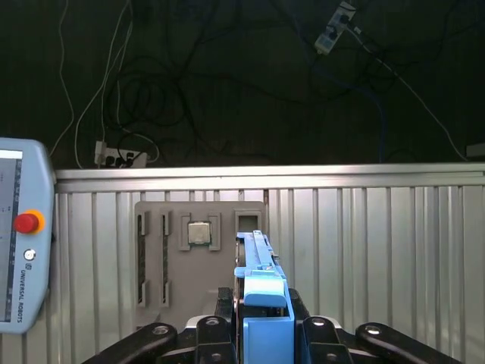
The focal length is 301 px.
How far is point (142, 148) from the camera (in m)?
1.306
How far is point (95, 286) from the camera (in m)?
0.481
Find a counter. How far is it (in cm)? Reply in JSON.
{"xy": [379, 258], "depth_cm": 48.3}
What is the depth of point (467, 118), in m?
1.313
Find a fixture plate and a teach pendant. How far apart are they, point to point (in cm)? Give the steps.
Fixture plate: pixel (152, 258), depth ~ 47.0 cm
Teach pendant: pixel (23, 236), depth ~ 44.5 cm
Difference across the image ~ 19.2 cm
Depth difference = 47.0 - 44.5 = 2.5 cm
Distance = sqrt(difference across the image**2 + depth difference**2) = sqrt(19.2**2 + 2.5**2) = 19.4 cm
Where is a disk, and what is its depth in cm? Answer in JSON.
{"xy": [257, 261], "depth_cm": 16.9}
